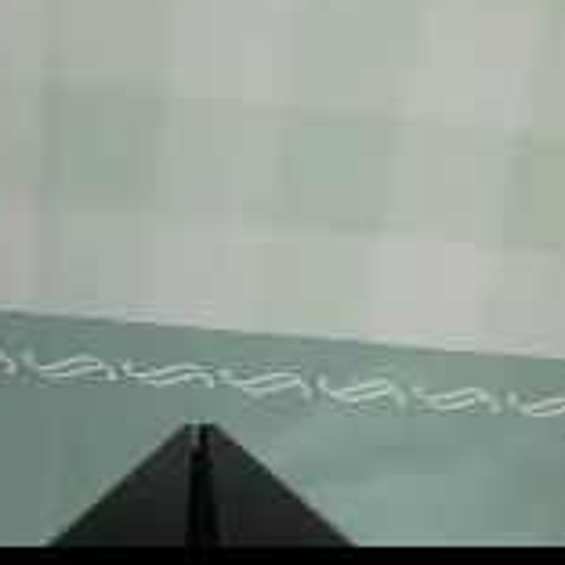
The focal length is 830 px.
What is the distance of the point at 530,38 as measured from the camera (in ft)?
0.975

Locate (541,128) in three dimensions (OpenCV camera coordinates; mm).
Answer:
(91, -55, 307)

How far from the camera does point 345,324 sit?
31.6 cm

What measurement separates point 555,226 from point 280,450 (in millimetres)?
133

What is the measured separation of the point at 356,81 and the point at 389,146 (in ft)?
0.085

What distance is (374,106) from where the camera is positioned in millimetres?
294

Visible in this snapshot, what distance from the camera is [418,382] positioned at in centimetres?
32.7

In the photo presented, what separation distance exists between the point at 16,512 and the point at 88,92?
16.4 cm

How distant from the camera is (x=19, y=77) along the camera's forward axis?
27.1 cm

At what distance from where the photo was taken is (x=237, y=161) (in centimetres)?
29.2

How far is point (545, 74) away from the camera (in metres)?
0.302

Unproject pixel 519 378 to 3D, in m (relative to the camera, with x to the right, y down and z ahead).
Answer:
(0.091, 0.037, 0.334)

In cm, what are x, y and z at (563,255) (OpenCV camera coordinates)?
(10.3, -1.0, 32.2)

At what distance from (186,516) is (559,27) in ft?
0.735

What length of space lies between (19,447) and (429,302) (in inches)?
6.47

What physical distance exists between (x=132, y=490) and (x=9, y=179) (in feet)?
0.537

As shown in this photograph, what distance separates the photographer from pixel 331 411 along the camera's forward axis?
12.79 inches

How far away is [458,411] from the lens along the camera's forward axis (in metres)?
0.333
